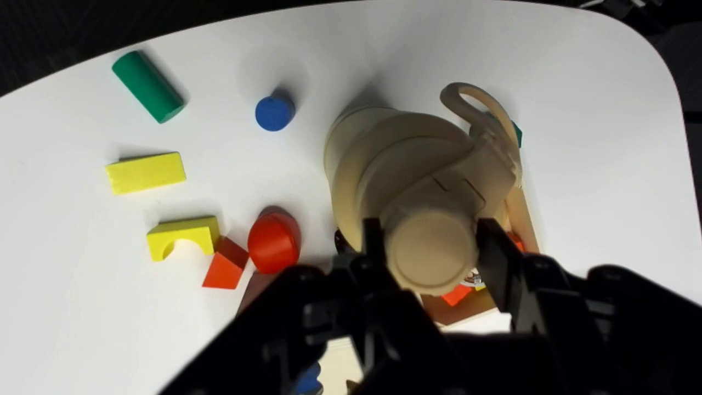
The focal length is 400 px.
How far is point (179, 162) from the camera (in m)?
0.40
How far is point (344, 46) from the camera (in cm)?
38.4
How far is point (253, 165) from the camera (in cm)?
40.9
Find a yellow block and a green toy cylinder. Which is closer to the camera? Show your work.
Yellow block: pixel (137, 174), depth ~ 39.4 cm
Green toy cylinder: pixel (135, 70), depth ~ 35.7 cm
Comparison: 35.7 < 39.4
Closer to the camera: green toy cylinder
